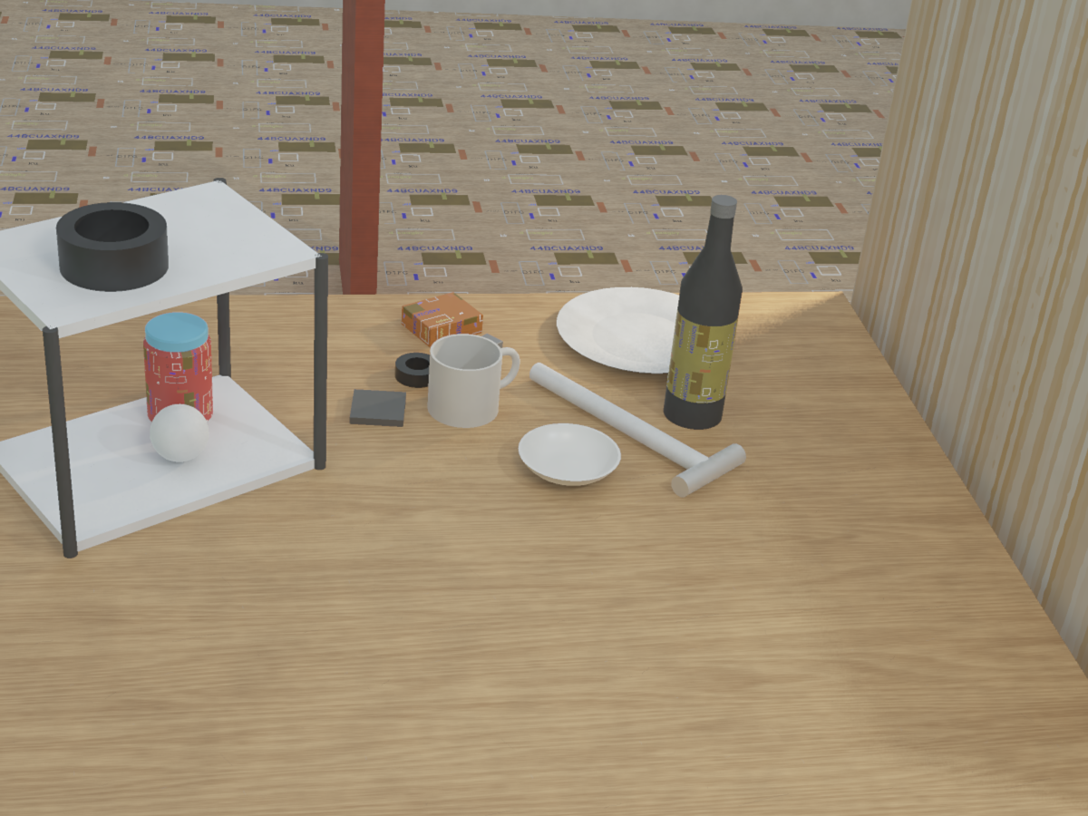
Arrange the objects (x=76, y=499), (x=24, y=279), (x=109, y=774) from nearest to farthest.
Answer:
(x=109, y=774) → (x=24, y=279) → (x=76, y=499)

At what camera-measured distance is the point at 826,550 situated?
191.1cm

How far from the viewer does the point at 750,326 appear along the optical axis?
7.695ft

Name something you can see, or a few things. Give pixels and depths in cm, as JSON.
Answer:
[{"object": "ball", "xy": [179, 432], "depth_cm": 189.4}, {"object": "mug", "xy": [467, 379], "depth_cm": 203.1}]

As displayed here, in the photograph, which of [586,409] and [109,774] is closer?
[109,774]

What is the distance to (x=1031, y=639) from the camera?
180.3cm

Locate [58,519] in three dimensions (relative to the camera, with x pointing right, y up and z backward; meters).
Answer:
(-0.531, -0.123, -1.825)

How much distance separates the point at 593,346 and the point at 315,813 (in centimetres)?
90.6

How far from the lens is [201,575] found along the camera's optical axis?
70.25 inches

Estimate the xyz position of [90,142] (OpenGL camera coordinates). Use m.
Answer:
(-1.181, 0.690, -4.341)

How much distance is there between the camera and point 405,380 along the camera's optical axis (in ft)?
7.008

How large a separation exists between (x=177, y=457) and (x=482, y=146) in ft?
8.971

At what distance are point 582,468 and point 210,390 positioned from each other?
1.490 feet

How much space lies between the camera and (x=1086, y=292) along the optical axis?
1.786 meters

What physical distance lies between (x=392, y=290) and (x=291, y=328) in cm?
156.2

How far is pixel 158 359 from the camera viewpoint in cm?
193.3

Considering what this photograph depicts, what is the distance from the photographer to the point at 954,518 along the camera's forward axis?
6.517 feet

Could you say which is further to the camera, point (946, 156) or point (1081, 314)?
point (946, 156)
